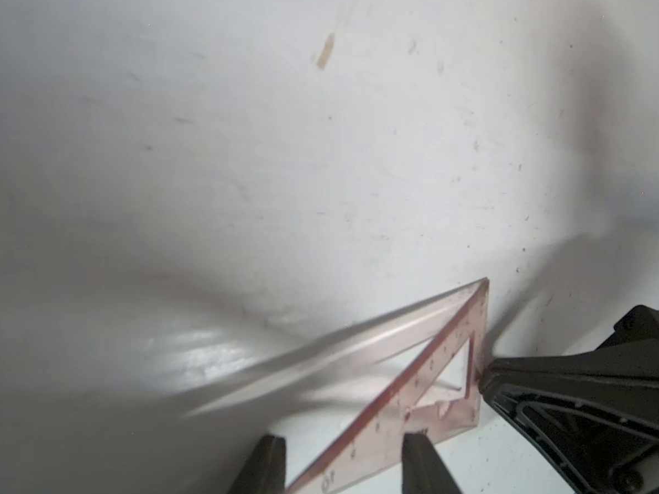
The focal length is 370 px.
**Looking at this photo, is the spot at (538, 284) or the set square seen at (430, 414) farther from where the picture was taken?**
The spot at (538, 284).

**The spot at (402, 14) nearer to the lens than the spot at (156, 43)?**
No.

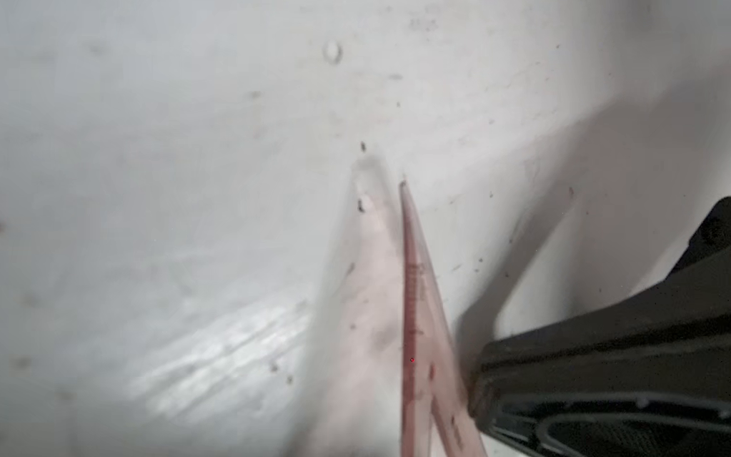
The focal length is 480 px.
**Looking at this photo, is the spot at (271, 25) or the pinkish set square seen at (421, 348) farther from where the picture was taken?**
The pinkish set square seen at (421, 348).

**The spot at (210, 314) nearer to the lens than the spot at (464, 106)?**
Yes.

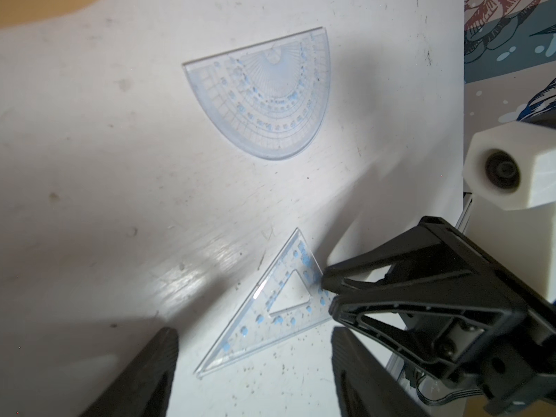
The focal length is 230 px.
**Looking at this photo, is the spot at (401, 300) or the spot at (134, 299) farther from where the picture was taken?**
The spot at (401, 300).

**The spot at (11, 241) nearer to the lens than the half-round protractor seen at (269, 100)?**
Yes.

